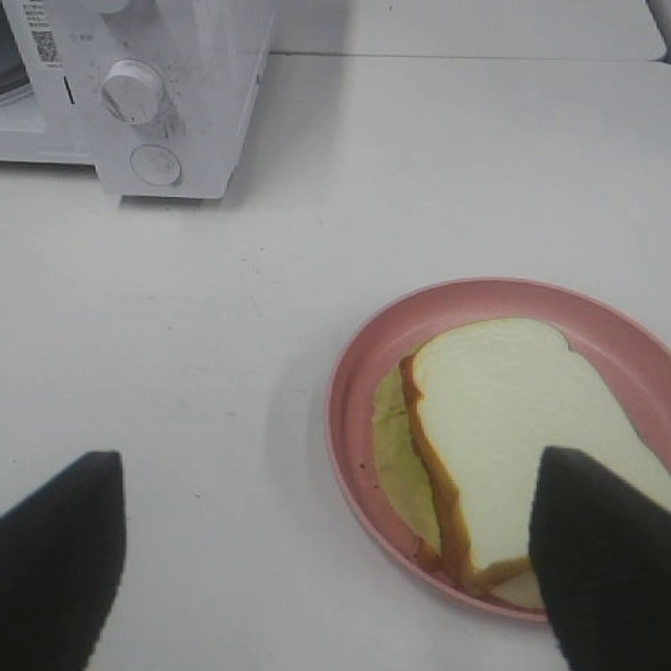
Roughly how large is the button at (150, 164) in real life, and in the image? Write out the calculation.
Actual size ≈ 3.6 cm
Edge pixels: (132, 164), (180, 164)
Apparent size = 180 − 132 = 48 px
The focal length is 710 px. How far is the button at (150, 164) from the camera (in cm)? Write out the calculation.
Depth = focal length × actual size / apparent size = 710 × 3.6 / 48 = 53.2 cm
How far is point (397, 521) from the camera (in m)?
0.366
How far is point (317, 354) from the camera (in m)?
0.452
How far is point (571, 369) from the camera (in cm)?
37.9
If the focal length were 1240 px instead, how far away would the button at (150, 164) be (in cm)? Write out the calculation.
Depth = focal length × actual size / apparent size = 1240 × 3.6 / 48 = 93.0 cm
